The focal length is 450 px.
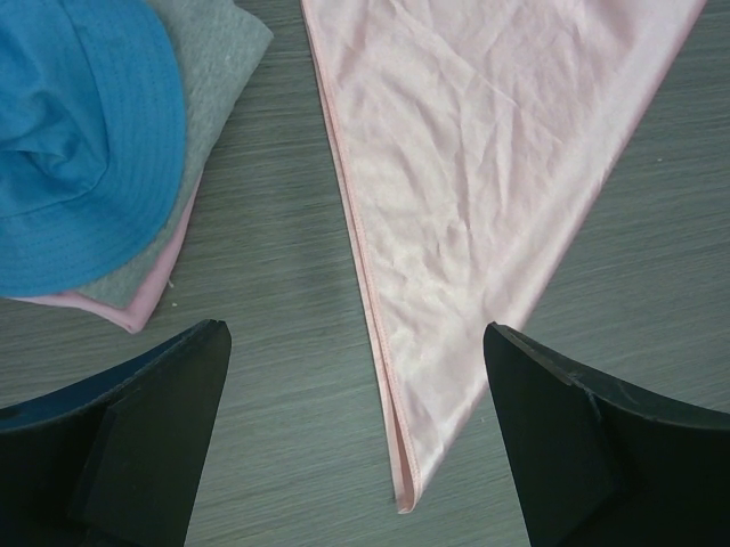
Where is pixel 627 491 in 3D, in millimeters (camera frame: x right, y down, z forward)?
(41, 34, 70)

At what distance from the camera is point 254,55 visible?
303 millimetres

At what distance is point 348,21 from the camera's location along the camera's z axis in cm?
35.2

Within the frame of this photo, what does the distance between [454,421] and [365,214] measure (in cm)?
18.6

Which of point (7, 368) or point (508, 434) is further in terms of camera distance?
point (7, 368)

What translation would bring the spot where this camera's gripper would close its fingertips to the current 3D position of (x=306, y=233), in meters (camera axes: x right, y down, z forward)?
(-0.043, -0.052, 0.199)

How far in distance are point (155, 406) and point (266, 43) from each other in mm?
286

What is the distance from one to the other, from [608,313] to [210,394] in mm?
377

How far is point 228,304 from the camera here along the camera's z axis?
0.338 meters

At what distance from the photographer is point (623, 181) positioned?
0.402m

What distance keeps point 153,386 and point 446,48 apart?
36.5 cm

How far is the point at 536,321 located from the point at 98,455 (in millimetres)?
366

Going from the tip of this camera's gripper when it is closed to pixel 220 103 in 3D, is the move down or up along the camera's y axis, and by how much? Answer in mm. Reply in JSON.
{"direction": "up", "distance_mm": 133}

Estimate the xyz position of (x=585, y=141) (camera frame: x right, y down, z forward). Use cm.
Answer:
(19.4, -11.9, 39.3)

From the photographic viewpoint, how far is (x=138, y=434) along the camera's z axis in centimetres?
8.9

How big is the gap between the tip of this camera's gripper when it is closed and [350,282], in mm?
206

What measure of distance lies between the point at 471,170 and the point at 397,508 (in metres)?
0.285

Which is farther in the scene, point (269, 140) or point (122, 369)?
point (269, 140)

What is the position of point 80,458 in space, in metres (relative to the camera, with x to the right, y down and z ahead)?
(-0.045, 0.029, 0.070)

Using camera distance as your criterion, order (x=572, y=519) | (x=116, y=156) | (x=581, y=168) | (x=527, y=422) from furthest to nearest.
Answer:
(x=581, y=168) > (x=116, y=156) > (x=527, y=422) > (x=572, y=519)

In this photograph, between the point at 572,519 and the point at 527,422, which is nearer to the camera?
the point at 572,519

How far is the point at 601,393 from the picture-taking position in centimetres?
8.4

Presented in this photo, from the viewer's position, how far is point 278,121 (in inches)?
13.55

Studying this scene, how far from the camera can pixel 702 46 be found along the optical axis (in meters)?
0.418

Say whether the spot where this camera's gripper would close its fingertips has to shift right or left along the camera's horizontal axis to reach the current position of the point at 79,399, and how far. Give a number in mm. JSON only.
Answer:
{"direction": "left", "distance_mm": 49}

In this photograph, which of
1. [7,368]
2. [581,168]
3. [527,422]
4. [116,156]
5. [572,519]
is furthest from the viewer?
[581,168]

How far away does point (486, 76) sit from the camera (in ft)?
1.232
